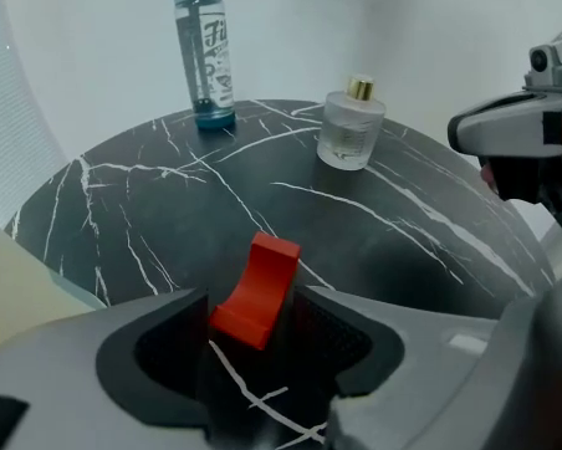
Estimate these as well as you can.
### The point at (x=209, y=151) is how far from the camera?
8.8 in.

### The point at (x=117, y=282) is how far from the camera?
4.5 in.

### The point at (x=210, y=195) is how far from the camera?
6.9 in.

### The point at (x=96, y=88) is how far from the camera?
13.9 in.

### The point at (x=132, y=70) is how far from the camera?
13.5 in.

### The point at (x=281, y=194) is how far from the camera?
7.2 in.

